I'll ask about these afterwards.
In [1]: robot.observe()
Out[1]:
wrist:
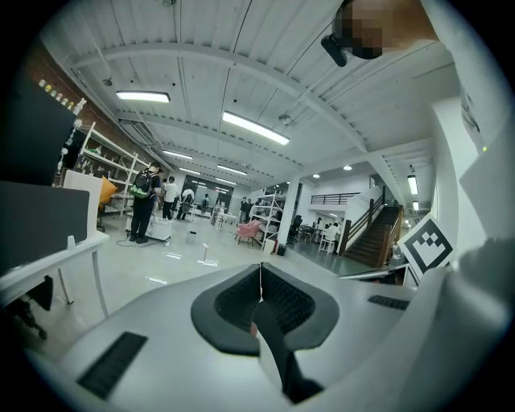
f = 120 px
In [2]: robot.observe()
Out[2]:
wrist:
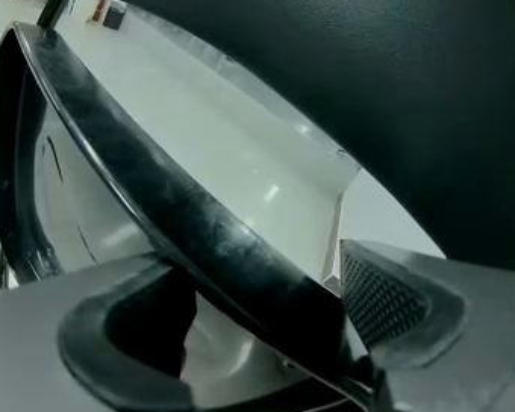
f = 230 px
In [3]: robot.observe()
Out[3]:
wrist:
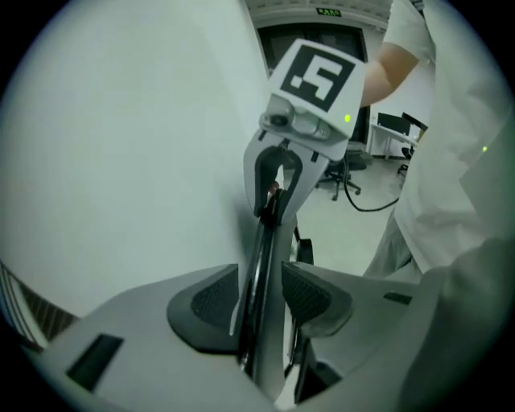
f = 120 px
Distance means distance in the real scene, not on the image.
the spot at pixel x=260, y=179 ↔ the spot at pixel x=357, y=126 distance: 2.92 meters.
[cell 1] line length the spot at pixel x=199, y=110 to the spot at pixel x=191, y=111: 0.25 meters.
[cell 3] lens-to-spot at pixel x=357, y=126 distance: 1.76 meters.
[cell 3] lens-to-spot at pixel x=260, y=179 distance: 0.15 meters.
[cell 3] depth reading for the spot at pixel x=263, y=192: 0.16 meters.
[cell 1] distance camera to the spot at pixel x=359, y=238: 3.91 meters.
